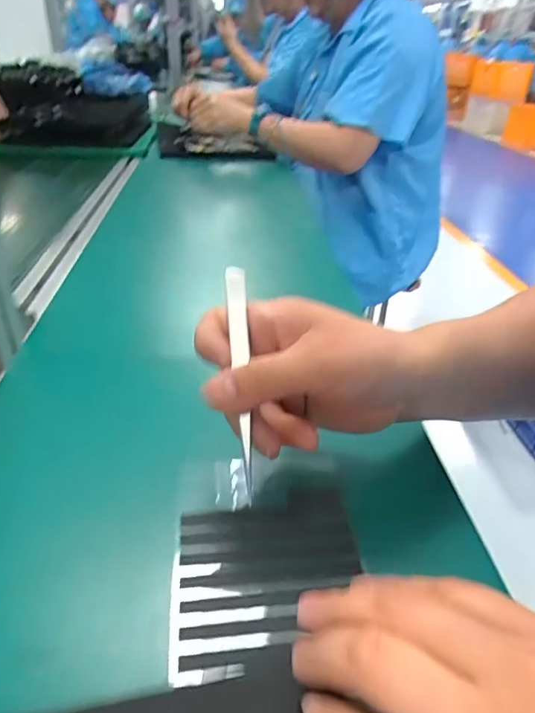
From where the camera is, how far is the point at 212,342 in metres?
0.253

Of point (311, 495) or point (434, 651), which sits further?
point (311, 495)

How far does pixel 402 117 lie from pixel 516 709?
101.3 centimetres

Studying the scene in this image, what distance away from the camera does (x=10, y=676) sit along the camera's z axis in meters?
0.704

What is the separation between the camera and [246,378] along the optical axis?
23.2 cm

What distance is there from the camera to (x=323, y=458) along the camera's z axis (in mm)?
310

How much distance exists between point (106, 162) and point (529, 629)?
108.7 centimetres

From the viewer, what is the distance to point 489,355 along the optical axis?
29.8 centimetres

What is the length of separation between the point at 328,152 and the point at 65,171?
21.54 inches

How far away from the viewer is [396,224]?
3.519ft

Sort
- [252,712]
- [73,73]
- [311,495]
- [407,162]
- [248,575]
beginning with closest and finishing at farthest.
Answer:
[252,712] < [248,575] < [311,495] < [407,162] < [73,73]

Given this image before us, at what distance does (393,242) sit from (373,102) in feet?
0.959

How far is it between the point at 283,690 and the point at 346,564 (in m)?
0.067

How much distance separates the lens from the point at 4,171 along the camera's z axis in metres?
1.008

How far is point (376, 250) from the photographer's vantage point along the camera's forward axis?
108.4cm

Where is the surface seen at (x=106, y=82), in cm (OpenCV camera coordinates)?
(-45.5, -77.8, 140.5)

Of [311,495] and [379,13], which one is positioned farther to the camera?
[379,13]

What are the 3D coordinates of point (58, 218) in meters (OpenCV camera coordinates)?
(-0.460, -0.302, 1.087)

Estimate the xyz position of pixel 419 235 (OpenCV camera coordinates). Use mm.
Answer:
(341, -272, 1110)

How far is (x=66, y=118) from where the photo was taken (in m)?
1.008

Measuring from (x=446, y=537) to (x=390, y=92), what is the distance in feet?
2.900

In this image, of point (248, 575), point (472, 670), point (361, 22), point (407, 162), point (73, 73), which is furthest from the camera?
point (73, 73)

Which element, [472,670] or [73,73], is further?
[73,73]
